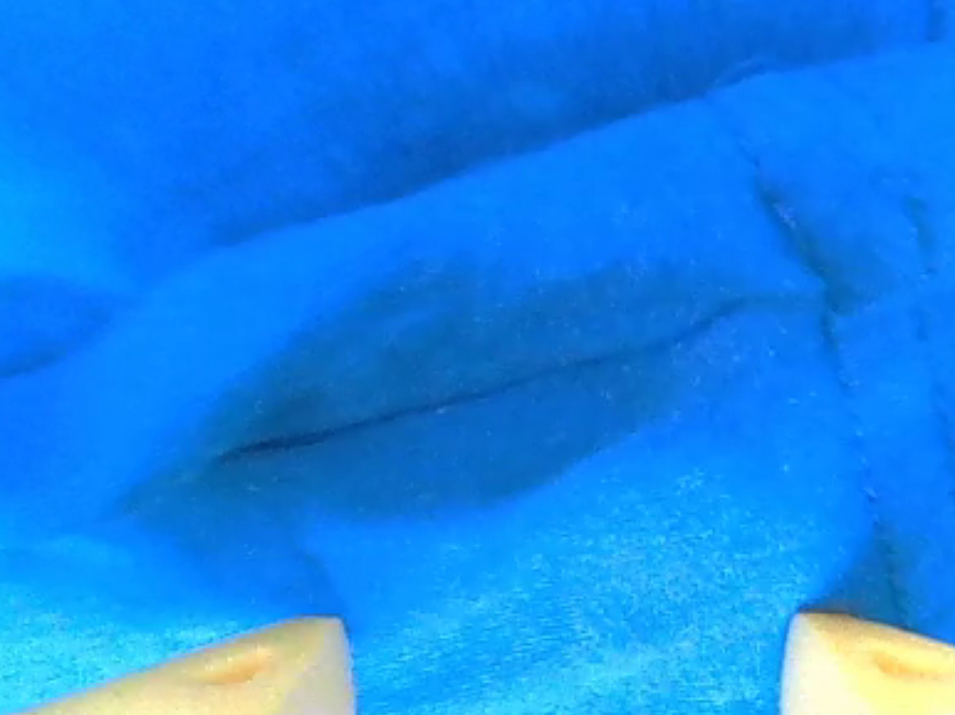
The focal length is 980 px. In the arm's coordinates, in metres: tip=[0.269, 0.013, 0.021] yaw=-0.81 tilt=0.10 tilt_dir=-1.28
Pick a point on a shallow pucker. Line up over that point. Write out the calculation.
Shallow pucker: pixel (463, 384)
Going straight down, the gripper lands at: (563, 648)
Offset right in the picture ~ -0.008 m
Offset up in the picture ~ 0.028 m
Picture right, in the arm's axes = (cos(yaw), sin(yaw)) = (cos(-0.81), sin(-0.81)) = (0.689, -0.724)
Picture up, in the arm's axes = (-sin(yaw), cos(yaw)) = (0.724, 0.689)
Move = offset right * picture right + offset up * picture up = -0.008 * (0.689, -0.724) + 0.028 * (0.724, 0.689) = (0.015, 0.025) m
New position = tip + move = (0.269, 0.013) + (0.015, 0.025) = (0.284, 0.038) m
Distance to move = sqrt(0.015**2 + 0.025**2) = 0.029 m
Lined up before the move (within 0.02 m)? 0.029 >= 0.02, so no
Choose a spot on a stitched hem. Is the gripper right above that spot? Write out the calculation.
Stitched hem: pixel (872, 369)
Going straight down, the gripper lands at: (563, 648)
Offset right in the picture ~ 0.028 m
Offset up in the picture ~ 0.028 m
Picture right, in the arm's axes = (cos(yaw), sin(yaw)) = (cos(-0.81), sin(-0.81)) = (0.689, -0.724)
Picture up, in the arm's axes = (-sin(yaw), cos(yaw)) = (0.724, 0.689)
Move = offset right * picture right + offset up * picture up = 0.028 * (0.689, -0.724) + 0.028 * (0.724, 0.689) = (0.040, -0.001) m
New position = tip + move = (0.269, 0.013) + (0.040, -0.001) = (0.309, 0.012) m
Distance to move = sqrt(0.040**2 + (-0.001)**2) = 0.040 m
Lined up (within 0.02 m)? 0.040 >= 0.02, so no
